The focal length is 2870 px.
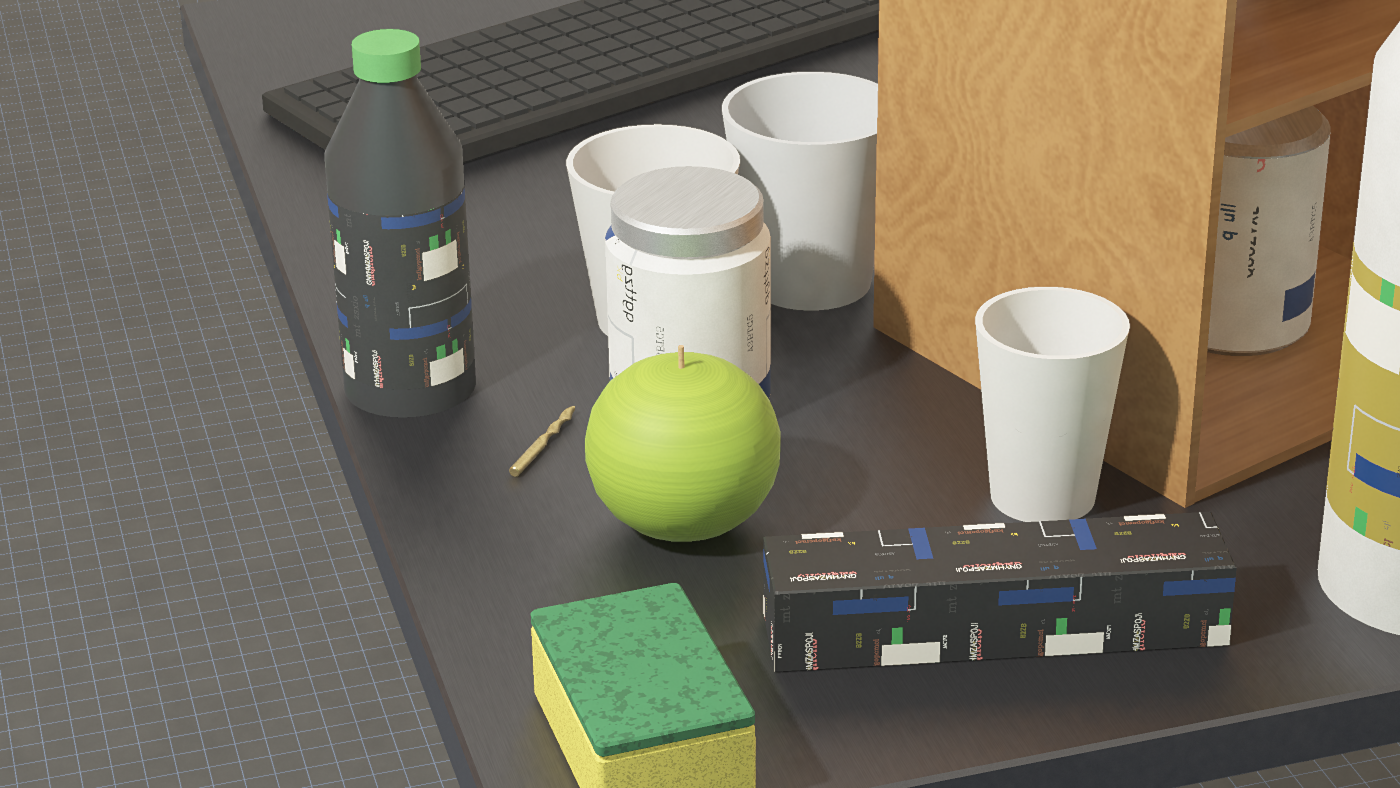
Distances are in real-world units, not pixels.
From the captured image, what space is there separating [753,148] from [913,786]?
39.7 cm

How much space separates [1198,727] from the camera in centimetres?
112.2

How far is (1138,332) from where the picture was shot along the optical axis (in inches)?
49.16

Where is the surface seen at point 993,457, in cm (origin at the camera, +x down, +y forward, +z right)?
(2.8, 124.8, 12.7)

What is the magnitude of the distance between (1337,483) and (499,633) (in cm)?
34.9

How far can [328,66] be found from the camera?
1.701 m

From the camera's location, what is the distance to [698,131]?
1405 millimetres

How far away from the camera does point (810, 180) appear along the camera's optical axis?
4.522 feet

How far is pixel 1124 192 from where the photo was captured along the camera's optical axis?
122.8 cm

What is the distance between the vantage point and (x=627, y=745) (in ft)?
3.448

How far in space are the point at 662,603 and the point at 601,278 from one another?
29.2 cm

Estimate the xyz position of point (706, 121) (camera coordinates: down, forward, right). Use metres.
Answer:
(-0.154, 1.625, 0.004)

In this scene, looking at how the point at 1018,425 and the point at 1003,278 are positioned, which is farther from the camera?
the point at 1003,278

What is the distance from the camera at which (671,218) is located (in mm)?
1272

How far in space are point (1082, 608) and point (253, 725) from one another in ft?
4.186

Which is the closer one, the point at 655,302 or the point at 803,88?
the point at 655,302
